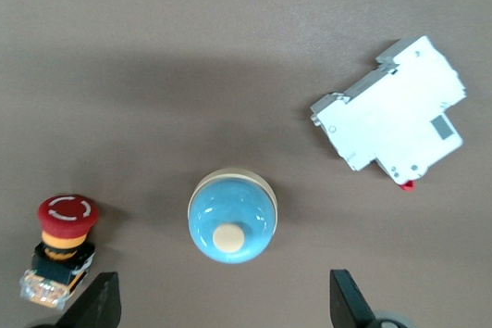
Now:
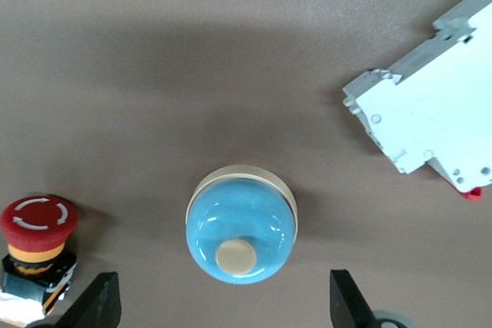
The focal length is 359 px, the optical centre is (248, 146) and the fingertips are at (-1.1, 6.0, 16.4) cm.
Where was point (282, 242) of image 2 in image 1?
[266, 227]
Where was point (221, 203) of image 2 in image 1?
[216, 197]
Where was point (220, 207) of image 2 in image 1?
[215, 200]
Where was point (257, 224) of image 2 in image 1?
[245, 214]
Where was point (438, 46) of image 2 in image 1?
[377, 76]
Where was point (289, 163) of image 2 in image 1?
[270, 166]
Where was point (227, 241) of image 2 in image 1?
[222, 227]
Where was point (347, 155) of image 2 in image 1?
[315, 159]
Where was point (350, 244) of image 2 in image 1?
[320, 228]
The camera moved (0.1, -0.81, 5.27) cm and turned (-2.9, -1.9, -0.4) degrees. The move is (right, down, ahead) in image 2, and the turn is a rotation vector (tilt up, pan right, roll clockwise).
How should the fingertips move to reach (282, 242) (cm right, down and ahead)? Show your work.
In image 1: (266, 227)
Lens distortion: small
With the camera's turn undone = (266, 227) rotated by (2.9, 1.9, 0.4) degrees = (277, 208)
Shift in y = 208 − 242 = -34 px
Pixels from centre = 208 − 146 = 62 px
Depth = (focal length × move down − pixels from centre × move ahead) ÷ shift = (359 × (-0.81) − 62 × 5.27) ÷ (-34) = (-290.79 − 326.74) ÷ (-34) = -617.53 ÷ (-34) = 18.2 cm
Right of the camera = (x − centre x) × depth ÷ focal length = (282 − 248) × 18.2 ÷ 359 = 1.7 cm
Down from the camera = (y − centre y) × depth ÷ focal length = (242 − 146) × 18.2 ÷ 359 = 4.9 cm
Offset = (right, down, depth) − fingertips = (1.7, 4.9, 18.2) − (-1.1, 6.0, 16.4) = (2.8, -1.1, 1.8) cm
Between the fingers? no
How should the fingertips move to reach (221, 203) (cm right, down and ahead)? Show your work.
In image 1: (216, 197)
Lens distortion: small
With the camera's turn undone = (216, 197) rotated by (2.9, 1.9, 0.4) degrees = (228, 178)
Shift in y = 178 − 203 = -25 px
Pixels from centre = 178 − 146 = 32 px
Depth = (focal length × move down − pixels from centre × move ahead) ÷ shift = (359 × (-0.81) − 32 × 5.27) ÷ (-25) = (-290.79 − 168.64) ÷ (-25) = -459.43 ÷ (-25) = 18.4 cm
Right of the camera = (x − centre x) × depth ÷ focal length = (221 − 248) × 18.4 ÷ 359 = -1.4 cm
Down from the camera = (y − centre y) × depth ÷ focal length = (203 − 146) × 18.4 ÷ 359 = 2.9 cm
Offset = (right, down, depth) − fingertips = (-1.4, 2.9, 18.4) − (-1.1, 6.0, 16.4) = (-0.3, -3.1, 2.0) cm
Between the fingers? no
